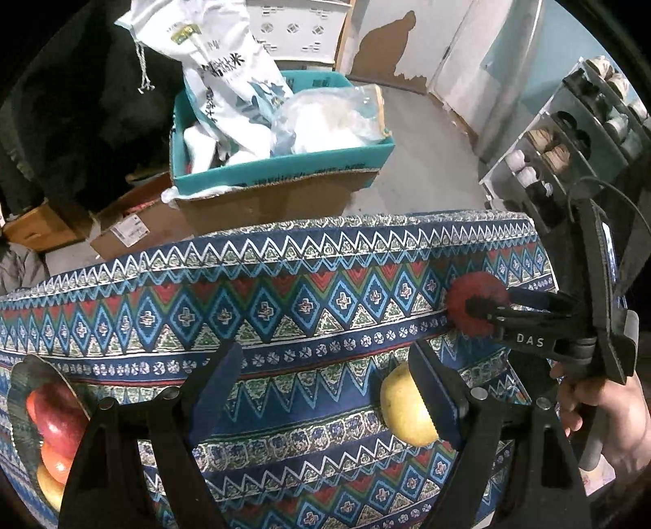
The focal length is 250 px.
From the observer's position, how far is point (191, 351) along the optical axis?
0.589 ft

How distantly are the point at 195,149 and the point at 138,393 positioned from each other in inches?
13.97

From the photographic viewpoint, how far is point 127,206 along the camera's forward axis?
1.616ft

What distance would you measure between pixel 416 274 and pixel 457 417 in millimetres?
210

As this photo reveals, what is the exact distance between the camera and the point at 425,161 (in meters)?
0.944

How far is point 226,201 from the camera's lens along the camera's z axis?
341 millimetres

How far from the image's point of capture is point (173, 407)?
0.063 m

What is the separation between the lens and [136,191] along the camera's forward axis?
0.481 meters

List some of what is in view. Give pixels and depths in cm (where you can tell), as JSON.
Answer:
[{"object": "metal bowl", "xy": [25, 366]}, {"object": "shoe rack", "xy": [570, 134]}, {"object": "teal box", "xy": [285, 171], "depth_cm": 33.5}, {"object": "yellow apple", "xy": [401, 411], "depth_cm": 16.8}]

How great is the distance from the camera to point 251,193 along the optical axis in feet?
1.134

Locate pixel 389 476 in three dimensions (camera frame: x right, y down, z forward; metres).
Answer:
(0.064, 0.199, 0.180)

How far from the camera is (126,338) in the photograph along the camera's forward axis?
0.167 meters

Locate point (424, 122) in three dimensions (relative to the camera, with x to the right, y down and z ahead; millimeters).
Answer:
(558, -839, 1107)

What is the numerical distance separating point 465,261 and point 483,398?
25.5cm

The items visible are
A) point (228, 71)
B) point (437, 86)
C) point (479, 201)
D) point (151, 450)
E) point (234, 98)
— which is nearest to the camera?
point (151, 450)

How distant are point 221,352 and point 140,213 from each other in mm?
536

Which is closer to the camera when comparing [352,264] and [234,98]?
[352,264]

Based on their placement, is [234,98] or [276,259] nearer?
[276,259]
